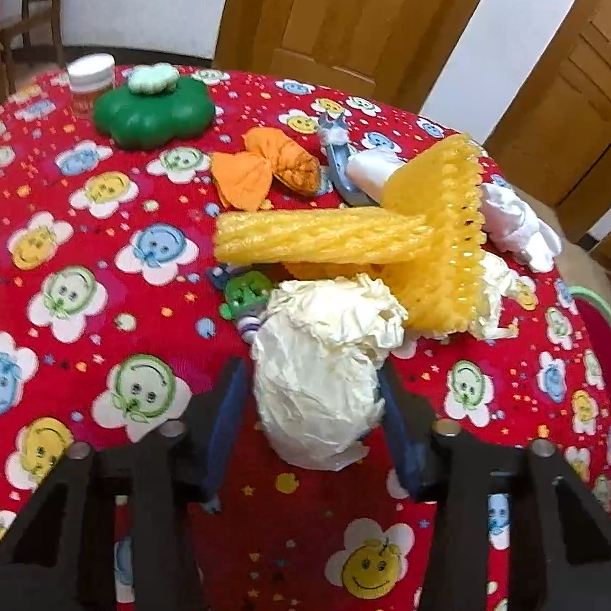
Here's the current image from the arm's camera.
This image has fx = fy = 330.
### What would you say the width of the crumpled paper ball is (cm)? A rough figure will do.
4 cm

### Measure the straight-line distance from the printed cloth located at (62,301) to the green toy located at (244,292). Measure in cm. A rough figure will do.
9 cm

